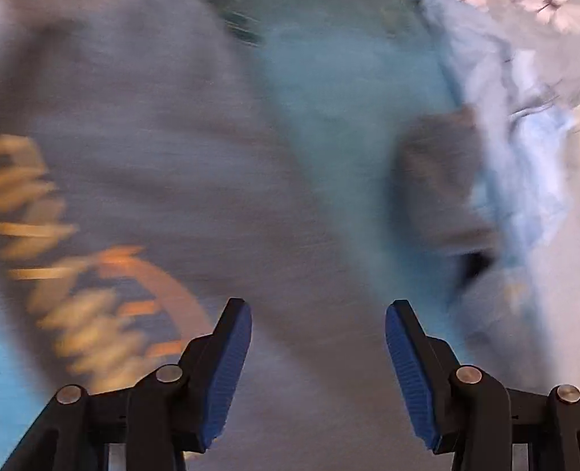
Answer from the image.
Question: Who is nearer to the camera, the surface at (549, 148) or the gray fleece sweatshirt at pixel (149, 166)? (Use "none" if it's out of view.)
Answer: The gray fleece sweatshirt at pixel (149, 166).

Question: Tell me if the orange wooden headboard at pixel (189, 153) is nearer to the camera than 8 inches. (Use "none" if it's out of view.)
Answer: none

